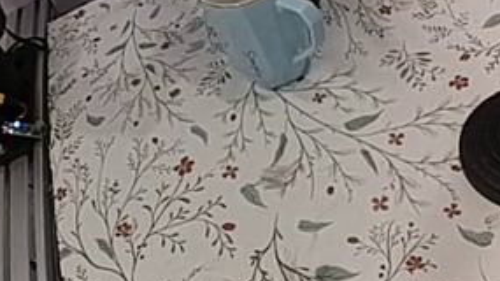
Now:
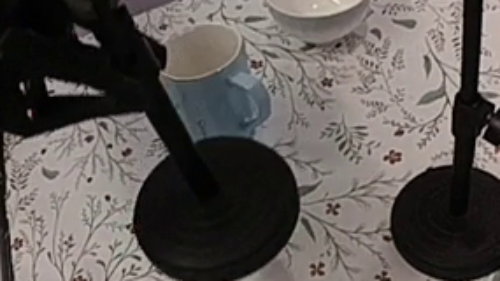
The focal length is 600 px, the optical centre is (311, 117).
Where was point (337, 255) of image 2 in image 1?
[402, 188]
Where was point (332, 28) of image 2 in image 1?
out of view
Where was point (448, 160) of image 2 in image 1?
out of view
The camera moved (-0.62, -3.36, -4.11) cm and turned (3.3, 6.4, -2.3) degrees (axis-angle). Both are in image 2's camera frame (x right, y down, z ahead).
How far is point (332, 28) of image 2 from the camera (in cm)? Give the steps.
In image 1: out of view, so can't triangulate
Estimated depth ≈ 64.4 cm
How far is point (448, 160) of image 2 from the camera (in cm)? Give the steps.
In image 1: out of view, so can't triangulate
Estimated depth ≈ 54.7 cm
